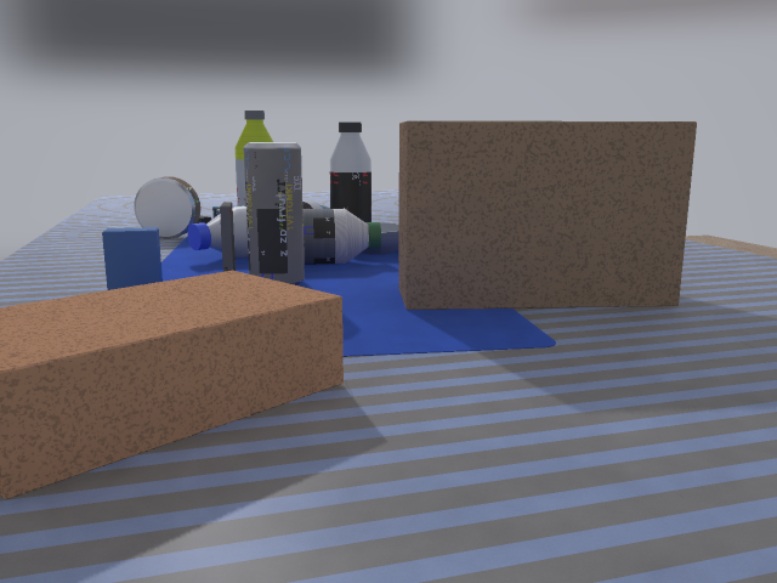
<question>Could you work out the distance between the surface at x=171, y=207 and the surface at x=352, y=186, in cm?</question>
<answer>~26 cm</answer>
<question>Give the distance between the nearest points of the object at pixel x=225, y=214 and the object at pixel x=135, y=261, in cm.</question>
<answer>~6 cm</answer>
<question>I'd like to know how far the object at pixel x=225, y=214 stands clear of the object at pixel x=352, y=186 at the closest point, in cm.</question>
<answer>~24 cm</answer>
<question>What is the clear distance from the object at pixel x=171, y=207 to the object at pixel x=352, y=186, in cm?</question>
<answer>~19 cm</answer>
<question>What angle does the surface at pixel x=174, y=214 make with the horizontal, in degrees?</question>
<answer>~90°</answer>
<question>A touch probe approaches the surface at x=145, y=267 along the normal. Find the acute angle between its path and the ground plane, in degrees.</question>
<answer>~0°</answer>
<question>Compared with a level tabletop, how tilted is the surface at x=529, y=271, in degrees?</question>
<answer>~90°</answer>
